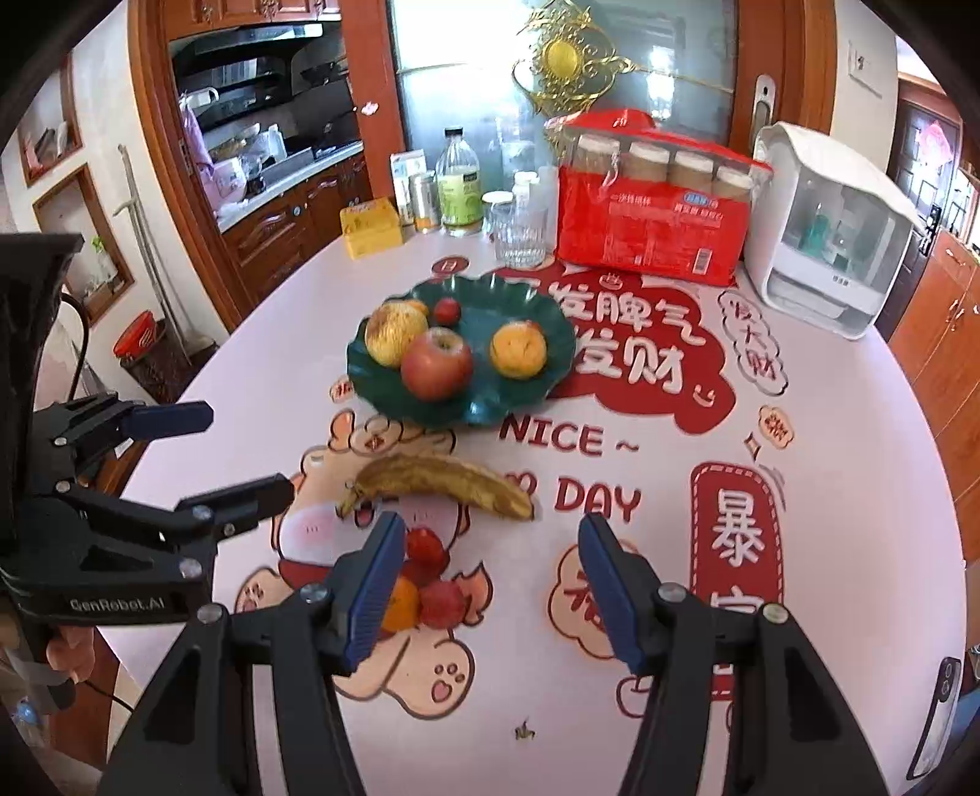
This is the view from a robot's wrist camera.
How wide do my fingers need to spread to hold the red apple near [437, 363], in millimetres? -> 64 mm
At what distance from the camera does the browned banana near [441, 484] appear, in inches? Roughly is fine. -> 11 in
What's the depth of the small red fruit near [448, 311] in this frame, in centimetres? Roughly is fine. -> 40 cm
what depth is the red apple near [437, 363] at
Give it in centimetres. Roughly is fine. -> 32 cm
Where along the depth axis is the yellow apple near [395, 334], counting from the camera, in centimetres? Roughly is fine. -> 35 cm
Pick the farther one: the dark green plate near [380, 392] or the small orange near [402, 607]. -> the dark green plate
